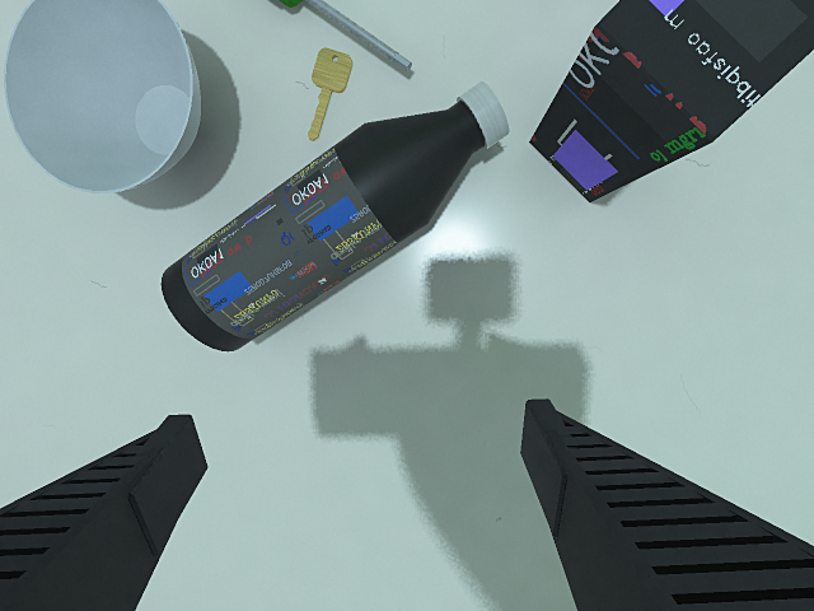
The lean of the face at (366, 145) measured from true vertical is 66°.
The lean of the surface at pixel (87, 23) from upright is 32°.
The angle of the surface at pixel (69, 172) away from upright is 25°.
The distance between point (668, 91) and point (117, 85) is 0.30 m.
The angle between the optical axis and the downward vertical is 9°.
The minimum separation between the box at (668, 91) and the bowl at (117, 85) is 0.18 m.
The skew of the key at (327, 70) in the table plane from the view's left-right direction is 70°.
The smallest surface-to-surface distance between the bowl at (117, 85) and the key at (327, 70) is 0.06 m.
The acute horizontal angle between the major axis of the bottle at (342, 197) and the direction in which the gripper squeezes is 30°.
